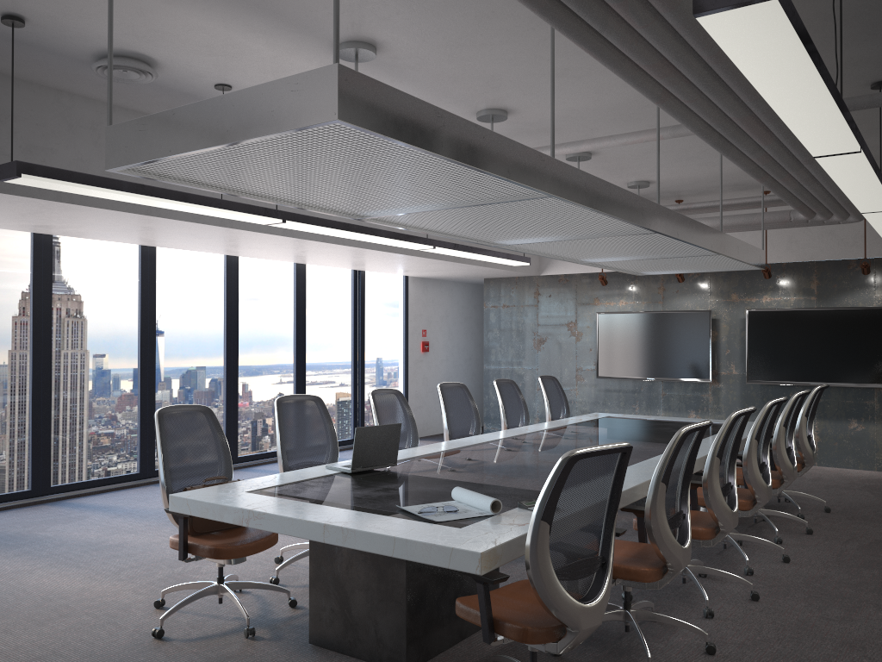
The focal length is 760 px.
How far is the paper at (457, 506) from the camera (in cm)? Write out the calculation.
Opposite edges: (404, 510), (496, 498)
Physical span: about 43.8 cm
Span in pixels = sqrt((496 - 404)^2 + (510 - 498)^2) = 93 px
Distance from the camera = focal length * physical span / span in pixels = 760 * 43.8 / 93 = 357.9 cm
